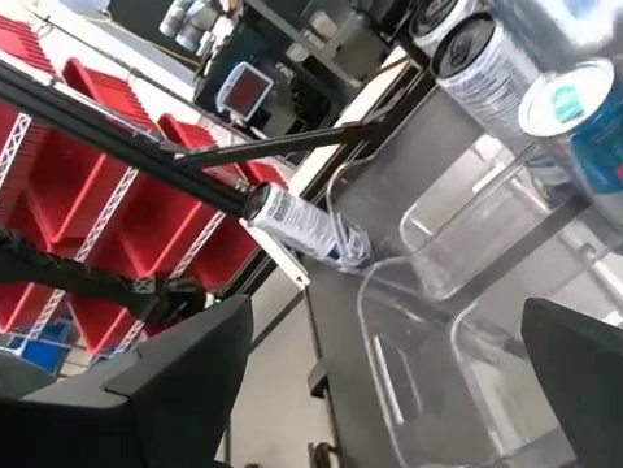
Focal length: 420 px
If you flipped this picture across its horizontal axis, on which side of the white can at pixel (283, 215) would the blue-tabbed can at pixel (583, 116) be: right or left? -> Right.
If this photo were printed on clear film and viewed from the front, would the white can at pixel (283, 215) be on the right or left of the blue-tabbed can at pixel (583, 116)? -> Left.
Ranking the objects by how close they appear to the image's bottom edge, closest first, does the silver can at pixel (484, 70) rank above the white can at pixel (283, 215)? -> No.
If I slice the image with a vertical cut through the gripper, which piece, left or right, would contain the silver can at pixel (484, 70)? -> Right.
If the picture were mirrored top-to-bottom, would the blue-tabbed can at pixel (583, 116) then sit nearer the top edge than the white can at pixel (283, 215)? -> No.
